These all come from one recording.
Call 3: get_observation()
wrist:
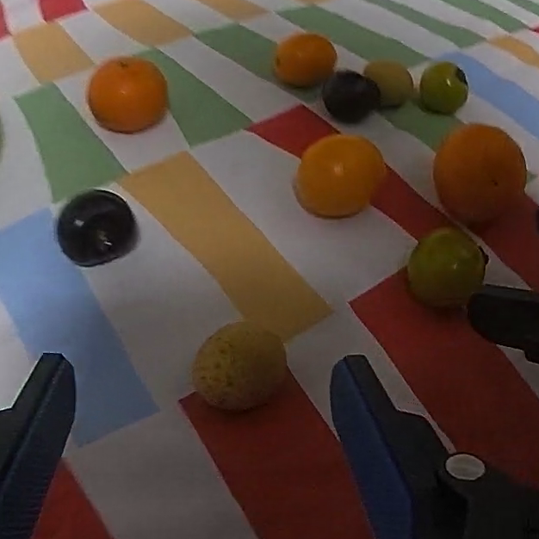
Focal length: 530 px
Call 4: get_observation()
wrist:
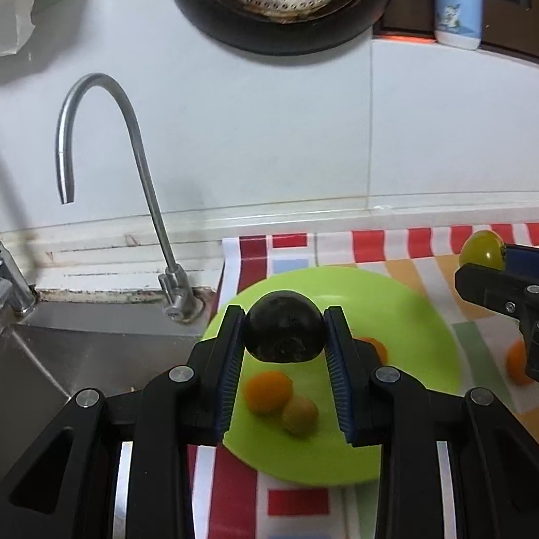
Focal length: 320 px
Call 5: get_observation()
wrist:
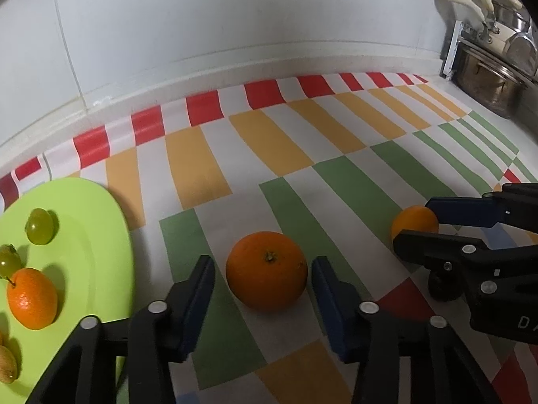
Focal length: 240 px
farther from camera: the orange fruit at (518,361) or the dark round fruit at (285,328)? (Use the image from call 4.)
the orange fruit

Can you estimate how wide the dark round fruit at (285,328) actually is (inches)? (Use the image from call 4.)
roughly 1.1 inches

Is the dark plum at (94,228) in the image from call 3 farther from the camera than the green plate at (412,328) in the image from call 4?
no

